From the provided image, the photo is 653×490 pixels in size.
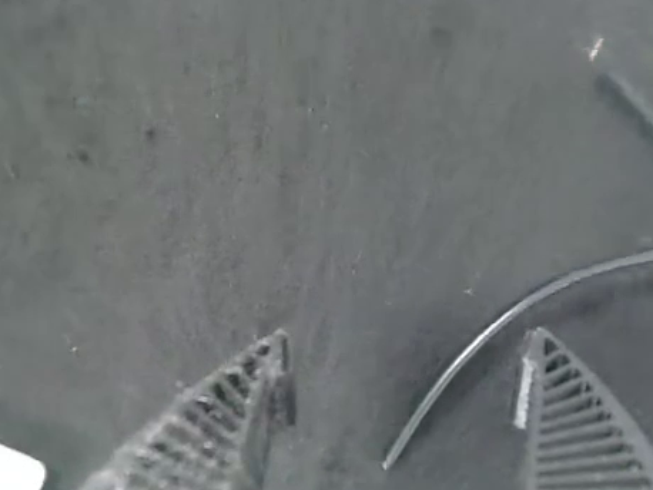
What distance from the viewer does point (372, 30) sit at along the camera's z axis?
194mm

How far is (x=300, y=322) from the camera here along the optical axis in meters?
0.172

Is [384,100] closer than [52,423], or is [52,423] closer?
[52,423]

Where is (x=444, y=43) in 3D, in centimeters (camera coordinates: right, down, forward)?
(3.5, -6.0, 19.3)

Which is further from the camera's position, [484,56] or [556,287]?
[484,56]

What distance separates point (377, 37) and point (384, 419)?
0.361ft

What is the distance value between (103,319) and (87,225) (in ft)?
0.087

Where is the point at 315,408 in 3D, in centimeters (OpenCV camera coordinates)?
(-0.3, 4.2, 16.6)

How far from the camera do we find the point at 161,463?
9.3 centimetres

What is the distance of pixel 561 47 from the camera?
193 mm

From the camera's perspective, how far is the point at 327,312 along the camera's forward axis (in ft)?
0.565

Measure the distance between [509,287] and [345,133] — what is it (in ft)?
0.207

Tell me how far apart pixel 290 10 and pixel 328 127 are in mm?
39

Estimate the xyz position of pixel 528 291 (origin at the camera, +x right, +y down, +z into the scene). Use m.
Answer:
(0.055, 0.013, 0.173)

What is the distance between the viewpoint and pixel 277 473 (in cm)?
16.2

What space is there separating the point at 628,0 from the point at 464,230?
0.297ft

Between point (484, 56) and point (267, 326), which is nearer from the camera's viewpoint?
point (267, 326)

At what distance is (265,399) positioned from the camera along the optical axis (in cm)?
11.4

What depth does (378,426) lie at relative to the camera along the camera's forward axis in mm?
165

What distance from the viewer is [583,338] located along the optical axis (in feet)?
0.556

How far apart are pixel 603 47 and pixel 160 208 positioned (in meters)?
0.138
